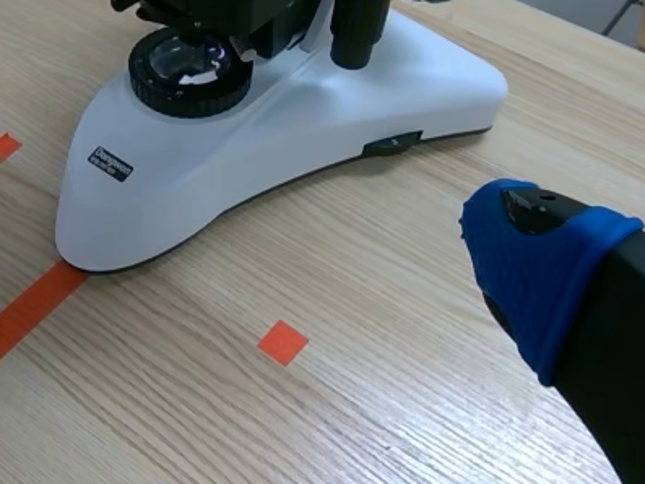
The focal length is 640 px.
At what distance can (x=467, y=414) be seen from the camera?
1.076ft

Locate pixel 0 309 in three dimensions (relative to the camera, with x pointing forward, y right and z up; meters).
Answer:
(0.319, -0.166, -0.035)

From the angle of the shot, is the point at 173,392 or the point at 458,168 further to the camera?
the point at 458,168

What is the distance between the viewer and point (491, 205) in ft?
0.370

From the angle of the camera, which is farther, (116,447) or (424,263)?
(424,263)

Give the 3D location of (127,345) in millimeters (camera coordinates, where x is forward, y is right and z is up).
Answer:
(320, -99, -52)

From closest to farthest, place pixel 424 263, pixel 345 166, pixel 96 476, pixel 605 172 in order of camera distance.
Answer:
1. pixel 96 476
2. pixel 424 263
3. pixel 345 166
4. pixel 605 172

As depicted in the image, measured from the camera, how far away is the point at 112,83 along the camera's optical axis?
33.0cm

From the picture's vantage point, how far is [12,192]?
361mm

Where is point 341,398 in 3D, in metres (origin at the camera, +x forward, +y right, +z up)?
(0.323, 0.009, -0.077)

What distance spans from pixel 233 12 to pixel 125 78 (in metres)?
0.148

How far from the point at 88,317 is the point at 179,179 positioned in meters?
0.087

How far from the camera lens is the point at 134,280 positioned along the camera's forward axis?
341 millimetres

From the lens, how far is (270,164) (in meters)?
0.352

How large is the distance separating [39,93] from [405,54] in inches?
9.64

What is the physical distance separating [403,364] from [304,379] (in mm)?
53

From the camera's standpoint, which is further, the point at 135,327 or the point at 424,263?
the point at 424,263

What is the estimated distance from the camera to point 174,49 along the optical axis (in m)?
0.324

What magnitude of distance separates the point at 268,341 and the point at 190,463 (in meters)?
0.071

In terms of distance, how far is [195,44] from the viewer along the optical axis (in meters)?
0.328

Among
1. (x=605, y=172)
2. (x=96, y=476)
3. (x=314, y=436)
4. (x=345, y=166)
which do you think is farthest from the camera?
(x=605, y=172)

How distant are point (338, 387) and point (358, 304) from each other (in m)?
0.049

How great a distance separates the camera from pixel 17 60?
16.75 inches
